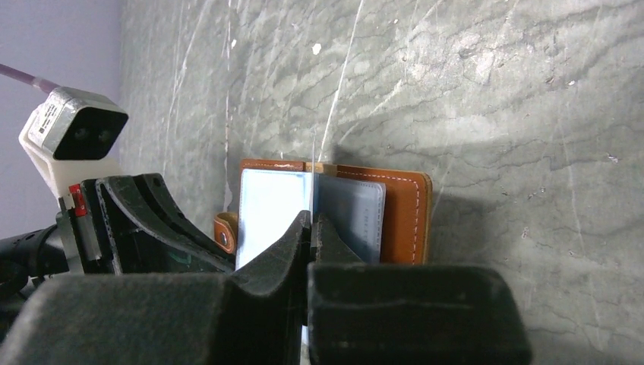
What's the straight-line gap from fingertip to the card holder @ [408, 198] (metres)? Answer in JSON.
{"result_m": 0.045}

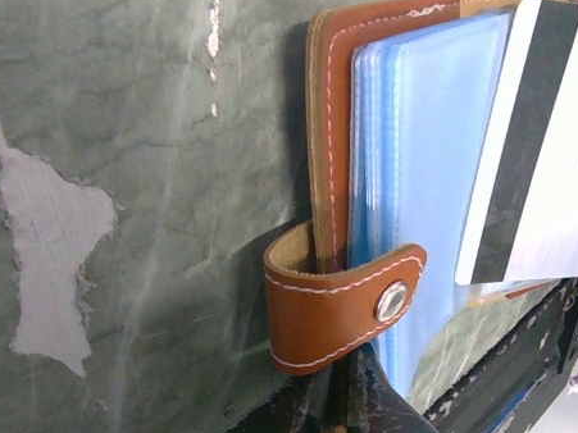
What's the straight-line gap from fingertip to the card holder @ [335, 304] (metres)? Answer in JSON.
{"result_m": 0.046}

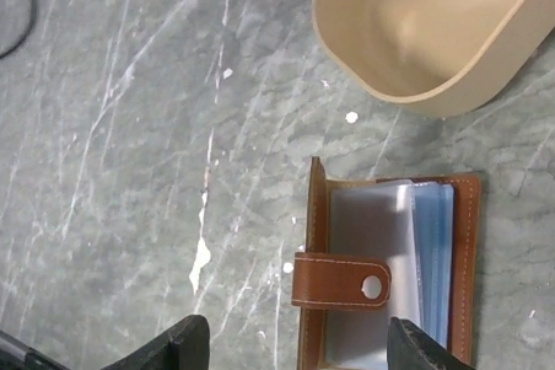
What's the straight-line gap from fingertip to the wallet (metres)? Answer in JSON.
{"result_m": 0.113}

